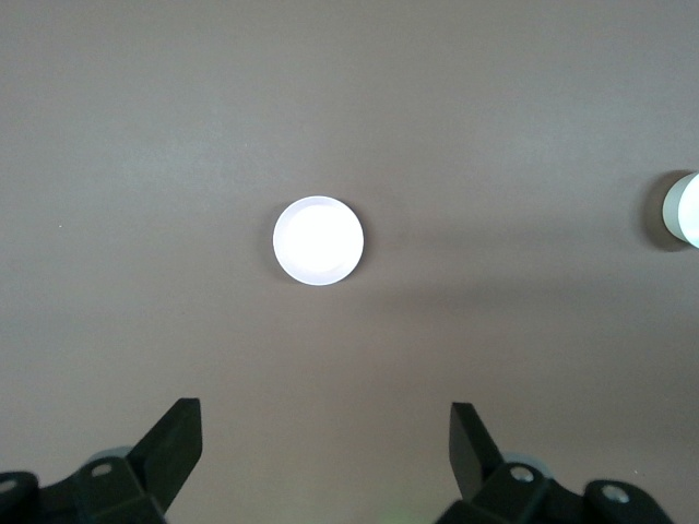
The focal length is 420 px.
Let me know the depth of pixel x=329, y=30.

Depth: 55.7 centimeters.

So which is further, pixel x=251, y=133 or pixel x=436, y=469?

Pixel x=436, y=469, by depth.

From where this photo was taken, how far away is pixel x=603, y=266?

The camera is 62.0 centimeters from pixel x=603, y=266.

